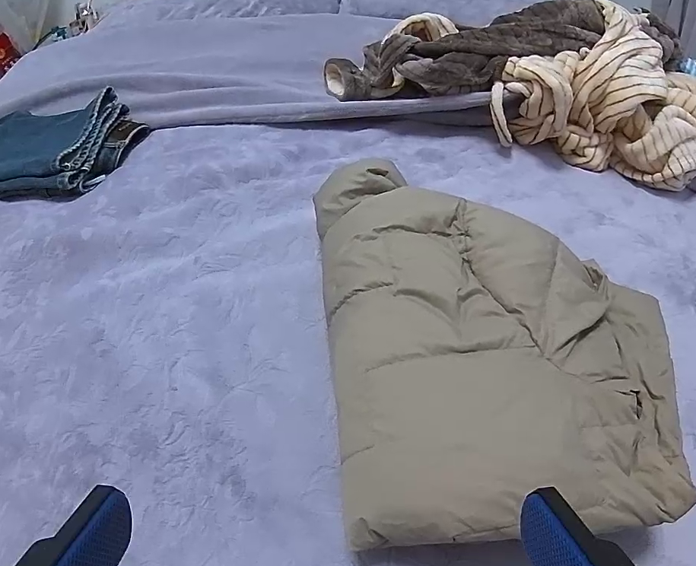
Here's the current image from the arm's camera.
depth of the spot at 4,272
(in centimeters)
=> 48.2
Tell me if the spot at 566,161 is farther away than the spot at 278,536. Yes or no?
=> yes
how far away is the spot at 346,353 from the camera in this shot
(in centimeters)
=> 36.1
